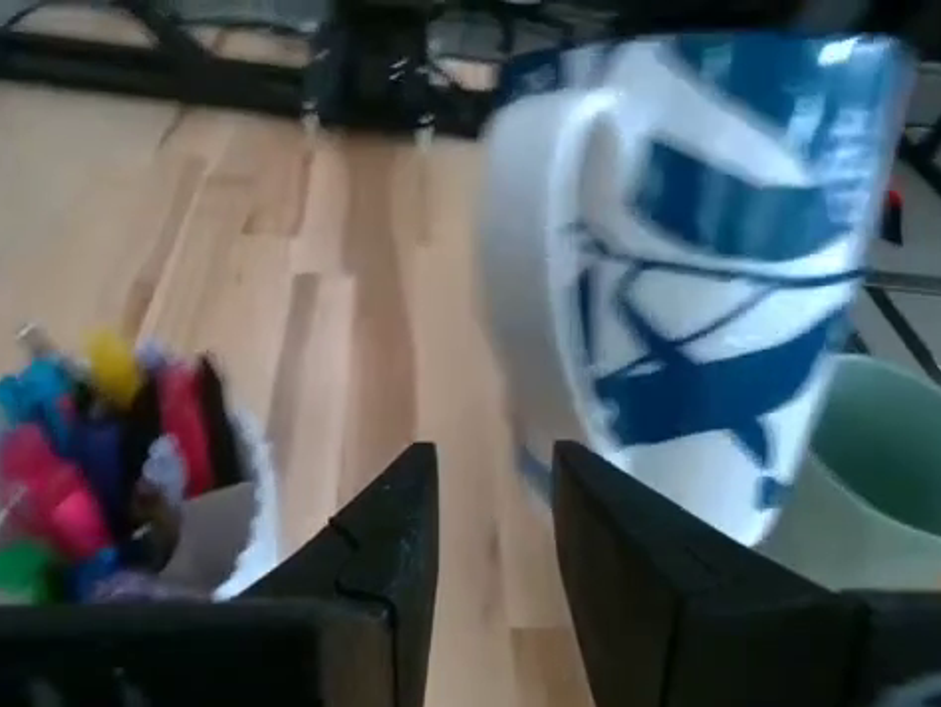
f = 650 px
how far should the hand go to the side and up or down to be in front of the teal mug seen at (908,505)
Use millimetres. Count right and up as positive.
Answer:
(186, -97)
how far should the hand go to the side and up or down to be in front of the blue-and-white patterned mug seen at (691,147)
Use millimetres. Use signs: + is right and up.
Answer:
(33, 51)
How deep is the teal mug seen at (908,505) relative to the fingertips, in the gripper's pointing direction? Use millimetres.
Answer:
136
